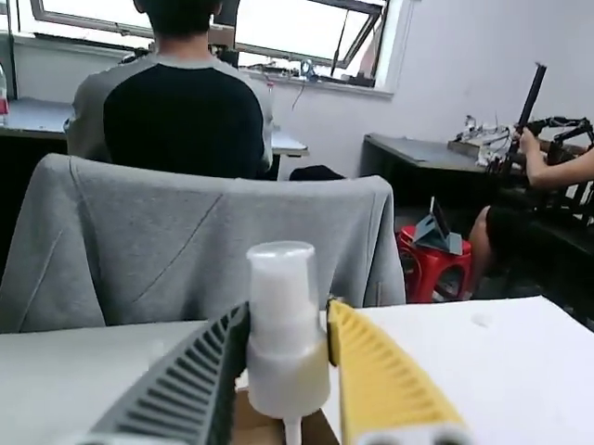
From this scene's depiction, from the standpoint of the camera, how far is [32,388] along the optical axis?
17.25 inches

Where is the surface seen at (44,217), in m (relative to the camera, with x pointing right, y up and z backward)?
(-0.286, 0.008, -0.473)

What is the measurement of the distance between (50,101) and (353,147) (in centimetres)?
168.7

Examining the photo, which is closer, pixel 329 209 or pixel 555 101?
pixel 329 209

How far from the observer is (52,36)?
6.789ft

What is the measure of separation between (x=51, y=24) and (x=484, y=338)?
7.754ft

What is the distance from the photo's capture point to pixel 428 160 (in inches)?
84.36

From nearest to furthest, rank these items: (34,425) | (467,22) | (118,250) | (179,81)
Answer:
1. (34,425)
2. (118,250)
3. (179,81)
4. (467,22)

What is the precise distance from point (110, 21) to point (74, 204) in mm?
2043

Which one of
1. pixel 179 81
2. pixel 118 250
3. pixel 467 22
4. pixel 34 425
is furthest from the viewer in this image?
pixel 467 22

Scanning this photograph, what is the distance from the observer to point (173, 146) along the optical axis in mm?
733

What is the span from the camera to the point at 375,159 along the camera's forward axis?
8.660 feet

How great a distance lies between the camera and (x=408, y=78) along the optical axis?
2605 millimetres

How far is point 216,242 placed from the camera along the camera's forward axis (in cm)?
52.9

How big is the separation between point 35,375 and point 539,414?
1.861 ft

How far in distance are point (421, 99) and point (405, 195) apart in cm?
74.4

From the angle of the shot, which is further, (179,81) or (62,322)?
(179,81)

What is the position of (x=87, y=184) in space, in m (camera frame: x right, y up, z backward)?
(-0.237, 0.046, -0.474)

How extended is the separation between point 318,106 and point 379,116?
40.4 centimetres

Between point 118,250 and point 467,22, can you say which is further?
point 467,22

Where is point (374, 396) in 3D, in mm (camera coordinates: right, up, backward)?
(16, -36, -88)

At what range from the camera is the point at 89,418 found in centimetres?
41.2

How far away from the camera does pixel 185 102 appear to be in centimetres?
72.9
